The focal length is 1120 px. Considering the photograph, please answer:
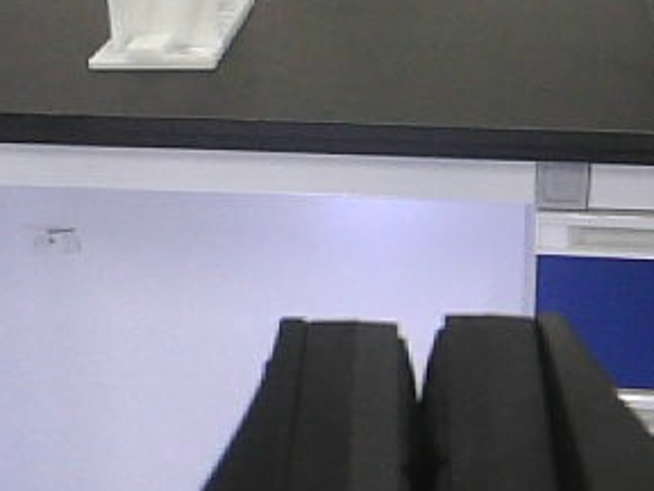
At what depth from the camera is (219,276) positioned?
1293 mm

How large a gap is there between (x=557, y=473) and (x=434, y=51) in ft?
2.820

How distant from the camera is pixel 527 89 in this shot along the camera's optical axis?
0.834m

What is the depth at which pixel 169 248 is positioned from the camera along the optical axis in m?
1.288

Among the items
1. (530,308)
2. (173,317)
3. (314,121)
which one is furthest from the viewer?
(173,317)

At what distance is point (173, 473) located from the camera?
141.8cm

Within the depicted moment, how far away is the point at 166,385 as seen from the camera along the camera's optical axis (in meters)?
1.366

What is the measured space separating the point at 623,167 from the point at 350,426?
0.711 meters

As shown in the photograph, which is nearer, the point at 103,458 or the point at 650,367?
the point at 650,367

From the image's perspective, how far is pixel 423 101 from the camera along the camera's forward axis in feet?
2.692

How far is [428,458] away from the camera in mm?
95

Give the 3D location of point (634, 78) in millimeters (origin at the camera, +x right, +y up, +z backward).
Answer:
(240, 129, -853)

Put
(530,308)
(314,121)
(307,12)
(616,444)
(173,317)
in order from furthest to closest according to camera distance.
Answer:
(173,317) → (307,12) → (530,308) → (314,121) → (616,444)

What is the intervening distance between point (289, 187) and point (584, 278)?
0.743ft

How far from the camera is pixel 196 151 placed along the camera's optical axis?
814mm

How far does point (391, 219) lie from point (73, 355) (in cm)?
41.7

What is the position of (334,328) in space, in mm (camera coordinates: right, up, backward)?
(1, -8, -113)

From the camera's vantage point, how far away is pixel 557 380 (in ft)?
0.332

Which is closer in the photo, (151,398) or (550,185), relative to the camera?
(550,185)

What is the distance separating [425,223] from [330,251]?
0.112 metres

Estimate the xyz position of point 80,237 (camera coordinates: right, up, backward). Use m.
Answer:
(-0.275, 0.011, -1.301)

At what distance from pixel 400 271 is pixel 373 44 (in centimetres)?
36.4

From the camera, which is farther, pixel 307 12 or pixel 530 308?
pixel 307 12
